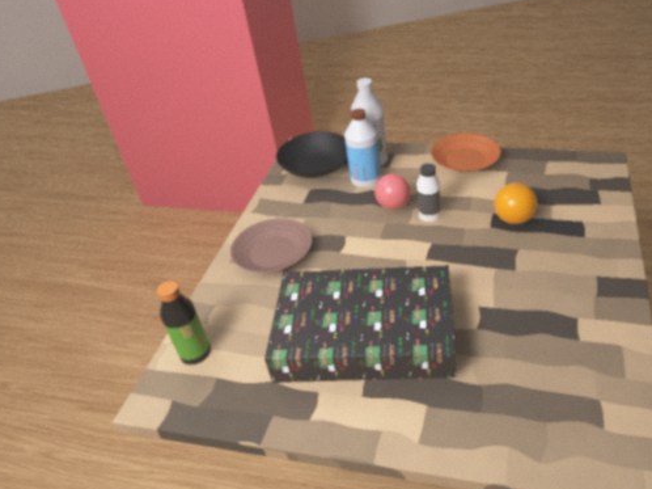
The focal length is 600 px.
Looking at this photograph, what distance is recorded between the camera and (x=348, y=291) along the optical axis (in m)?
0.985

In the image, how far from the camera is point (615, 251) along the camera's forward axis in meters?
1.043

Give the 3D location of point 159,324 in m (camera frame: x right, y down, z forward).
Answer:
(-0.597, 0.287, 2.230)

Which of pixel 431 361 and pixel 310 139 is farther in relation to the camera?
pixel 310 139

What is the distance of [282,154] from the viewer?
1.393 m

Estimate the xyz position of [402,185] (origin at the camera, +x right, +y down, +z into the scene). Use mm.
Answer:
(154, -118, 1184)

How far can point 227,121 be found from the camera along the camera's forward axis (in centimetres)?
236.3

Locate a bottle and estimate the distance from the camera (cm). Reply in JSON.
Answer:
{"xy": [428, 193], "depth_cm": 113.7}

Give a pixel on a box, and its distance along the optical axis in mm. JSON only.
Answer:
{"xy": [363, 325], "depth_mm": 924}

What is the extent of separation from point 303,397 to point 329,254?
320 mm

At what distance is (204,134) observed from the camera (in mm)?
2439

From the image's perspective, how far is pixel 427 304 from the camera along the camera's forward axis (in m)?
0.936

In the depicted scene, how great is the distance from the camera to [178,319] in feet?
3.049

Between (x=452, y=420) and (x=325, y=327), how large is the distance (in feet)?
0.773

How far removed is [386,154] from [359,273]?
0.443 meters

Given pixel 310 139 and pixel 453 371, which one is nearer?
pixel 453 371

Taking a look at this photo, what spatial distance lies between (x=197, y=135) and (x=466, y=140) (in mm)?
1394

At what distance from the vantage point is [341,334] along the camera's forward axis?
3.010 feet

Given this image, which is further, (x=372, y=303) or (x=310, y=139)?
(x=310, y=139)
